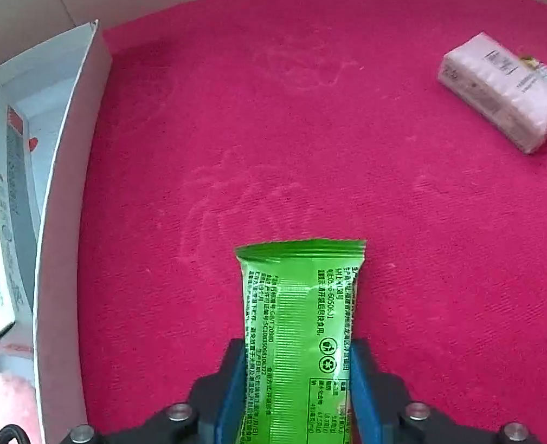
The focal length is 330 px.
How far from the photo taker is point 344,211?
145 mm

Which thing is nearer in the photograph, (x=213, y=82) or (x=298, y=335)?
(x=298, y=335)

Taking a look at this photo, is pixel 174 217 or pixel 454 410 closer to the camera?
pixel 454 410

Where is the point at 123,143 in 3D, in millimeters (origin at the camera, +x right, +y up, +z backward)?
(-85, 46, -174)

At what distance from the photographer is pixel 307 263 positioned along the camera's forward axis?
4.74 inches

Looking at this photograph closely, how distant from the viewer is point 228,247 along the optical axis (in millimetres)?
142

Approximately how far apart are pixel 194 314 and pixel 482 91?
0.191m

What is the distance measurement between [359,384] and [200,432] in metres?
0.049

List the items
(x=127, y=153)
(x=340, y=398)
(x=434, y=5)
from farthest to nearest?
(x=434, y=5) > (x=127, y=153) > (x=340, y=398)

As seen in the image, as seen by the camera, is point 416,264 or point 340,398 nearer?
point 340,398

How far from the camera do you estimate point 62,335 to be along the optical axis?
0.112 meters

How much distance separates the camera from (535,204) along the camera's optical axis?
0.138 metres

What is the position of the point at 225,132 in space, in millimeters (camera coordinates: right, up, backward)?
(-25, 47, -168)

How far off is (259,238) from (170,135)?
0.263ft

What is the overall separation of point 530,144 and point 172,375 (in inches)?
8.61

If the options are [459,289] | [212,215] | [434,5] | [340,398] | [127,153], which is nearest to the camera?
[340,398]

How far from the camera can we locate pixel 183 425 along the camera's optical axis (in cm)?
6.8

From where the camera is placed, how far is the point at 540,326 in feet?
0.372

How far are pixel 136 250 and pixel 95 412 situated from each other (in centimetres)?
7.8

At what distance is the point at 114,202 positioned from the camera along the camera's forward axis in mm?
158

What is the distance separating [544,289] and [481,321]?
0.142ft

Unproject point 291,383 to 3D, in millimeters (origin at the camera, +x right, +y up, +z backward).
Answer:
(6, -55, -104)

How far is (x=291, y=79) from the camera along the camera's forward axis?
7.16 inches
